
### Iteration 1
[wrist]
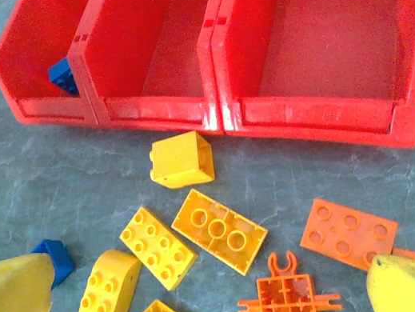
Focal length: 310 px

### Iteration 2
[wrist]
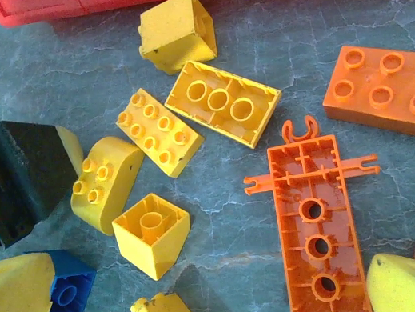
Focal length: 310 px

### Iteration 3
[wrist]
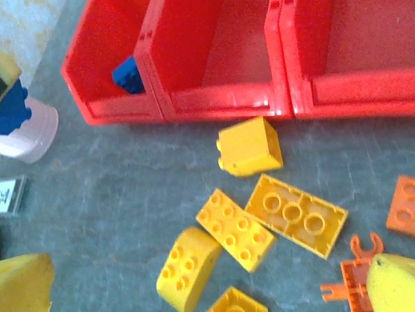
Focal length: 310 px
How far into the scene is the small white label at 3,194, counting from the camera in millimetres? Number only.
445

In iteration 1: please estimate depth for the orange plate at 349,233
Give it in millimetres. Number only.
183

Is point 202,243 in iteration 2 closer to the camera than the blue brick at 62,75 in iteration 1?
yes

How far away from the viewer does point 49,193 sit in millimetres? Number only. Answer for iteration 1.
323

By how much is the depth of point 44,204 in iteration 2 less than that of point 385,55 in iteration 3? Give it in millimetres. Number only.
52

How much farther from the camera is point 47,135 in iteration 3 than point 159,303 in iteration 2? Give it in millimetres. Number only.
271

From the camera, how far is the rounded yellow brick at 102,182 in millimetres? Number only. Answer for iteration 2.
205

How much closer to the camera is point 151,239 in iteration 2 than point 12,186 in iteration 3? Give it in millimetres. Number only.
265

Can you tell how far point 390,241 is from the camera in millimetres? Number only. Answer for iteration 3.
193

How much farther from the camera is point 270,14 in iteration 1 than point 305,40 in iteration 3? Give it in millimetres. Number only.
62

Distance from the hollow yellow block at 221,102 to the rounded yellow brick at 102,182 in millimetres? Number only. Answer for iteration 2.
94

